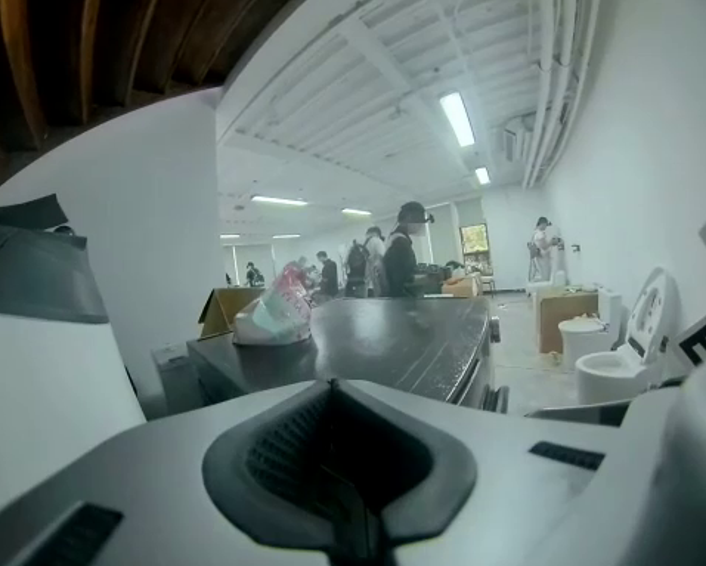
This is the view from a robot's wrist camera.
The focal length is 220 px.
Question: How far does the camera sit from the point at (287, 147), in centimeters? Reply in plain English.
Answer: The point at (287, 147) appears at a camera distance of 232 centimetres.

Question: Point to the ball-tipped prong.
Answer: I don't see any ball-tipped prong in this image.

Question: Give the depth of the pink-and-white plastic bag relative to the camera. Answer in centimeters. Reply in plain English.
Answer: The pink-and-white plastic bag lies at roughly 40 centimetres from the camera.

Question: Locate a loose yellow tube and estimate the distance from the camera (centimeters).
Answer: I don't see any loose yellow tube in this image.

